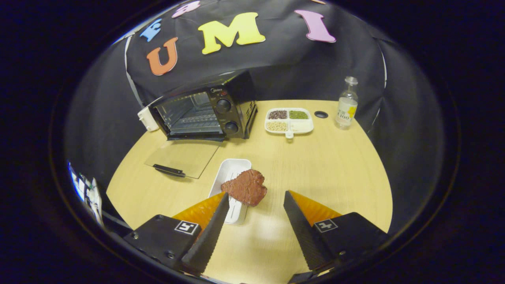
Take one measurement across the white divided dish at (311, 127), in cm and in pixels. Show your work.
Physical size: about 16.2 cm
Edge pixels: (264, 123), (313, 123)
Size in the image = 313 - 264 = 49 px
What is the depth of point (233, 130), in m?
0.326
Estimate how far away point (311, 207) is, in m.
0.096
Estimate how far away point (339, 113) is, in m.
0.319
